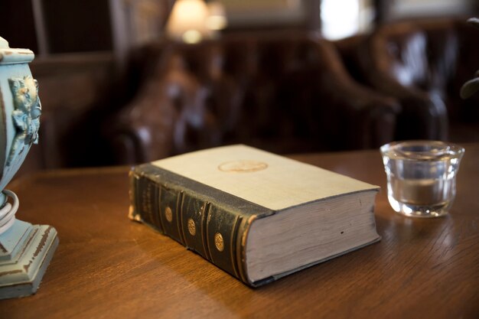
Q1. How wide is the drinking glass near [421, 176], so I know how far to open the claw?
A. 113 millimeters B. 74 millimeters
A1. B

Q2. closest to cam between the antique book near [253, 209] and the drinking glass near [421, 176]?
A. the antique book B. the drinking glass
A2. A

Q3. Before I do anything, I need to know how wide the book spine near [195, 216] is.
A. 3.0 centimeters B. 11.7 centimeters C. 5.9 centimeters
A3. C

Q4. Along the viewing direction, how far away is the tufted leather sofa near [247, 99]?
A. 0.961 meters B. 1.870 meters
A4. B

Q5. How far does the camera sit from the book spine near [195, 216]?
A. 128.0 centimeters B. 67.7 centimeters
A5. B

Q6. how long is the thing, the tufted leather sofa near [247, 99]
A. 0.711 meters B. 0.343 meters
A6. A

